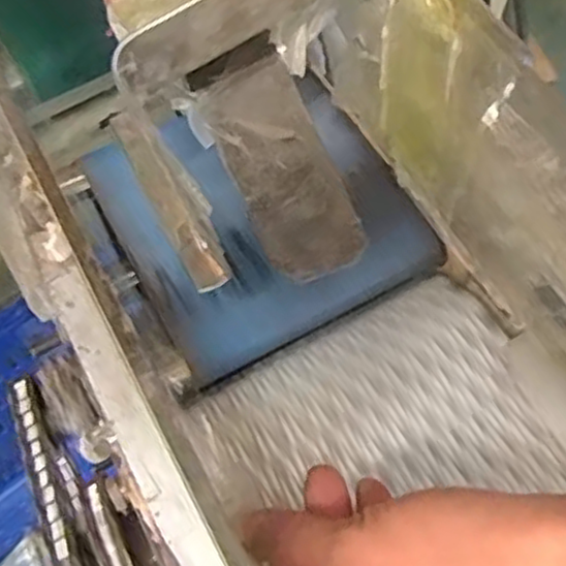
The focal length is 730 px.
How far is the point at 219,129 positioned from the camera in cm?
32.3

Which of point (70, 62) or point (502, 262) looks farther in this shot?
point (70, 62)

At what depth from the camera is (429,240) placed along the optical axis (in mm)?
373

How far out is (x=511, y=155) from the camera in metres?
0.269

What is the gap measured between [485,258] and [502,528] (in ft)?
0.477

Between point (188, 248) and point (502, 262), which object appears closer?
point (188, 248)

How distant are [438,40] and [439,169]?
60mm

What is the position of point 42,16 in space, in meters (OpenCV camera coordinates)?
(-0.142, -0.159, 0.438)

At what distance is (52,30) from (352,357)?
0.267 m

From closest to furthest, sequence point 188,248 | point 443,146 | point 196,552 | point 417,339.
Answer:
1. point 196,552
2. point 188,248
3. point 443,146
4. point 417,339

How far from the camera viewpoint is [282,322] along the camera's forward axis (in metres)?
0.354

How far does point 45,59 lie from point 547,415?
1.105 feet

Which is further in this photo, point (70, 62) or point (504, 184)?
point (70, 62)

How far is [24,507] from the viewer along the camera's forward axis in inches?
42.70

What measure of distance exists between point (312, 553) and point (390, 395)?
0.351ft

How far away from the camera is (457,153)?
11.87 inches

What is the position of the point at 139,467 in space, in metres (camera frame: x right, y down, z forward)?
(-0.043, 0.056, 0.227)

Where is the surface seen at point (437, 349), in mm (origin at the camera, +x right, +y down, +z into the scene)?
(73, 31, 340)

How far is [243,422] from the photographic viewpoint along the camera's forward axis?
331 mm

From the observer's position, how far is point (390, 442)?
1.047 ft

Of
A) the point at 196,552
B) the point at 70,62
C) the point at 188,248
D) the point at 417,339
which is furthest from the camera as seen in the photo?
the point at 70,62

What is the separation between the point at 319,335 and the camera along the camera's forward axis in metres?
0.368

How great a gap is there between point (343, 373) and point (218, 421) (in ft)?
0.200
